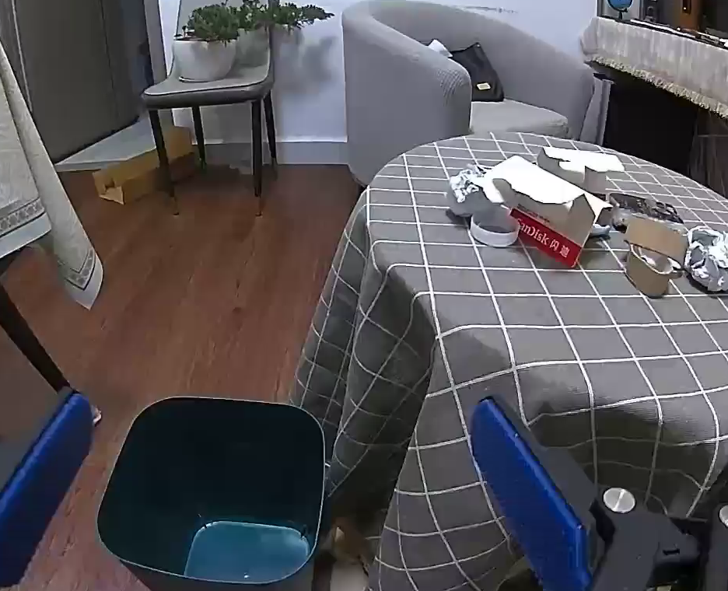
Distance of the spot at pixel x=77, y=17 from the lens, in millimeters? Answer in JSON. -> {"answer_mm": 1911}
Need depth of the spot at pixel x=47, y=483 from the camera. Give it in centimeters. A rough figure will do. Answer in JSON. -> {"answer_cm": 7}
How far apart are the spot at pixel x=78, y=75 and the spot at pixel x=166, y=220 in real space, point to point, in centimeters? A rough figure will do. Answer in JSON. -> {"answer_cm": 139}
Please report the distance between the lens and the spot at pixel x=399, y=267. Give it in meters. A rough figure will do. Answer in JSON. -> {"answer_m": 0.33}
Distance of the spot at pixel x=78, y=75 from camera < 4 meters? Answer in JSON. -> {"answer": true}
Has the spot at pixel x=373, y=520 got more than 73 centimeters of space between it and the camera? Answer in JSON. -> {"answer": false}
